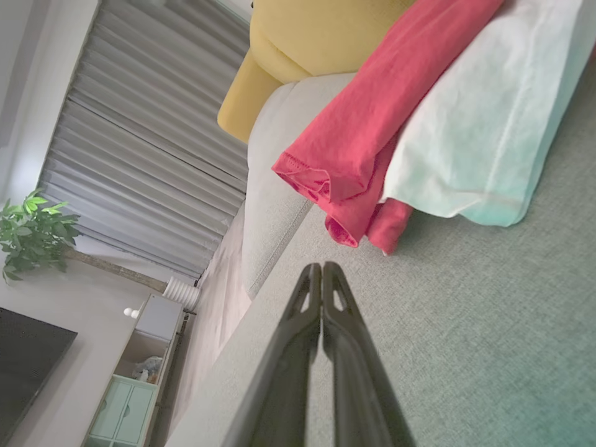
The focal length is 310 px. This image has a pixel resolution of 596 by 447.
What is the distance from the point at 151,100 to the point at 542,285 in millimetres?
3816

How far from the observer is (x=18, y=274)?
9.273 ft

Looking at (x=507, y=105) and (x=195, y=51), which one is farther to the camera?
(x=195, y=51)

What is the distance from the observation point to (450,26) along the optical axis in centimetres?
16.6

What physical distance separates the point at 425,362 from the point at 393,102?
14.4 cm

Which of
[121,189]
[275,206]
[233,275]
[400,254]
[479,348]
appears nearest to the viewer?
[479,348]

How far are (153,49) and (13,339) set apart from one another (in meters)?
2.792

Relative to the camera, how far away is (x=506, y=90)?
145 mm

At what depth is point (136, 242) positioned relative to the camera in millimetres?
3851

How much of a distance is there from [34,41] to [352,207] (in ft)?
12.921

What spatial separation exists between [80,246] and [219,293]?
2.096 m

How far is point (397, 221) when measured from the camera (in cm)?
17.7

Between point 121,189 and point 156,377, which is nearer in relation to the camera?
point 156,377

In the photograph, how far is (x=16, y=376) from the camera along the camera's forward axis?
78.57 inches

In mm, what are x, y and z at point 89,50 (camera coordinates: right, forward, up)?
(-1999, 3130, 1660)

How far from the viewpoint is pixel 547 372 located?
0.331 ft

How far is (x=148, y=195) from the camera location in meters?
3.675

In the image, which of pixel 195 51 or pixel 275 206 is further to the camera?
pixel 195 51

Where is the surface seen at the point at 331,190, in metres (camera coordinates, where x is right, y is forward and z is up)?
(0.021, 0.190, 0.020)

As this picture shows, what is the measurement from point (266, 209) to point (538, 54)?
0.602 m

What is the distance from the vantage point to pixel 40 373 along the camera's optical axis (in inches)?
82.33

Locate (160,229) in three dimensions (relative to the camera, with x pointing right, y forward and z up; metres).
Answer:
(-1.662, 3.829, -0.078)

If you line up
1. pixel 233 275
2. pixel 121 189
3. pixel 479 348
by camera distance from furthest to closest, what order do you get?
pixel 121 189 > pixel 233 275 > pixel 479 348
